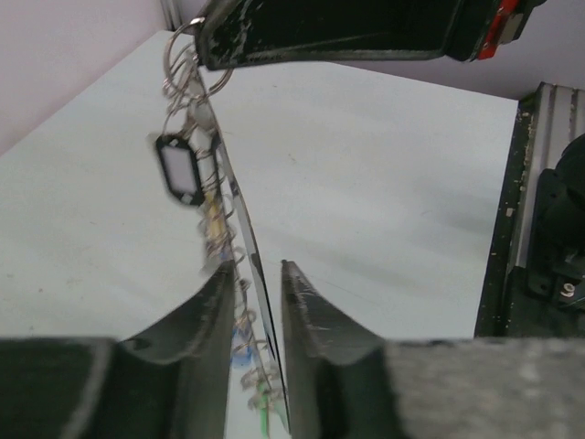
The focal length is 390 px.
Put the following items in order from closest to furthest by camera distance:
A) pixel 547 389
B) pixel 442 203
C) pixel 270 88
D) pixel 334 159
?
1. pixel 547 389
2. pixel 442 203
3. pixel 334 159
4. pixel 270 88

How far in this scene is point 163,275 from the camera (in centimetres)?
45.1

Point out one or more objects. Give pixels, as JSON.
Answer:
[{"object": "keyring", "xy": [215, 225]}, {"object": "black tag", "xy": [179, 171]}]

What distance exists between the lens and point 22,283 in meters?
0.443

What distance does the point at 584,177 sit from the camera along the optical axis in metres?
0.389

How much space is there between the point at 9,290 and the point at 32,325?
0.063 meters

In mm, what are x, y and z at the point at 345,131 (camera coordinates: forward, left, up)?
(609, -79, 135)

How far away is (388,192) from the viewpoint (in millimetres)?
530

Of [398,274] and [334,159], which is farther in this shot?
[334,159]

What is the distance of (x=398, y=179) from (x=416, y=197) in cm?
3.5

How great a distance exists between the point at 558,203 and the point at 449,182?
12.8 centimetres

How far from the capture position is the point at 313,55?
12.6 cm

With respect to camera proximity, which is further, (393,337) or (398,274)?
(398,274)

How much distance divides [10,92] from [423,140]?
0.635 metres

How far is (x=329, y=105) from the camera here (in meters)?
0.648

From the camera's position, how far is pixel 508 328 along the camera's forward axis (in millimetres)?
409

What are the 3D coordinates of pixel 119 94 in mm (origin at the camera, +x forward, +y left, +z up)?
(678, 309, 223)

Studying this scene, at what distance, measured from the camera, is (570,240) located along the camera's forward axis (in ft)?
1.463
